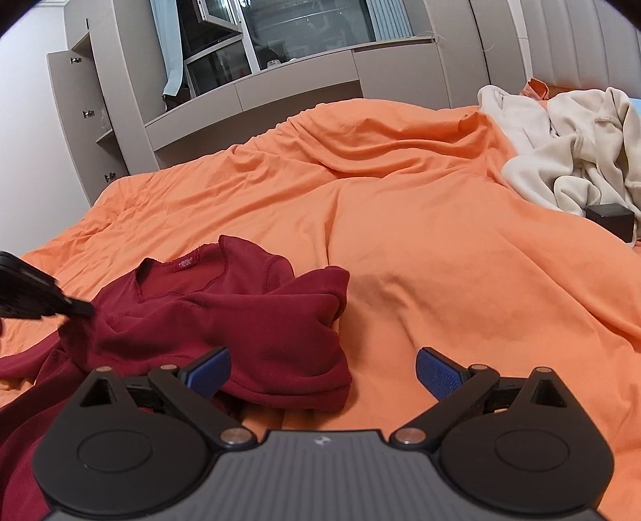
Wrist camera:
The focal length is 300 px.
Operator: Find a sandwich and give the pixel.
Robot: no sandwich visible
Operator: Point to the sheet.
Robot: column 441, row 241
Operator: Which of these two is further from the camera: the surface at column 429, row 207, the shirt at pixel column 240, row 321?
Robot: the surface at column 429, row 207
